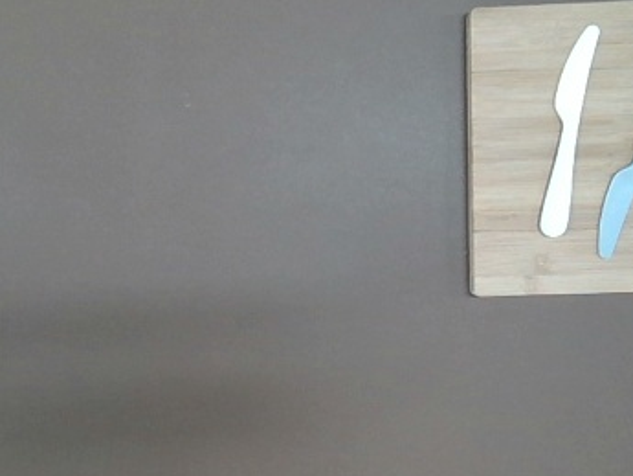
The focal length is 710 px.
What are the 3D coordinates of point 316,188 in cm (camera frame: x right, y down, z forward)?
(-0.1, -4.2, 61.4)

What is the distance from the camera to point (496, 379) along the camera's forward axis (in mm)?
622

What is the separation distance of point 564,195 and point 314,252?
0.699 ft

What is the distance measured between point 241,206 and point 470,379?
25.0cm

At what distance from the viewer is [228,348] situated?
62.0 centimetres

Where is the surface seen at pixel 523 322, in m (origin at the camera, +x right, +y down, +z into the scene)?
(0.179, 0.074, 0.620)

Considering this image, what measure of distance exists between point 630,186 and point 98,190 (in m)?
0.45

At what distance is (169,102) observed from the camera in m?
0.61

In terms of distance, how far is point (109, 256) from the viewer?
61.6 centimetres

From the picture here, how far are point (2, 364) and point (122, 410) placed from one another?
0.12 m

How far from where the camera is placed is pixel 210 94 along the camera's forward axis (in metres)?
0.61

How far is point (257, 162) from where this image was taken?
61.3 centimetres

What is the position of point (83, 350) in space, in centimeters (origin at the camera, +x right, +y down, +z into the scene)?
(-20.8, 10.0, 62.0)

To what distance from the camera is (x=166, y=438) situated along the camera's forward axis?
0.62 meters

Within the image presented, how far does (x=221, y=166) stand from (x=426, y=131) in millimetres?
177

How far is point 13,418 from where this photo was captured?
623 millimetres

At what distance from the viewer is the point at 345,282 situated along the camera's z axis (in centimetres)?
61.8

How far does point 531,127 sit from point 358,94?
5.71 inches
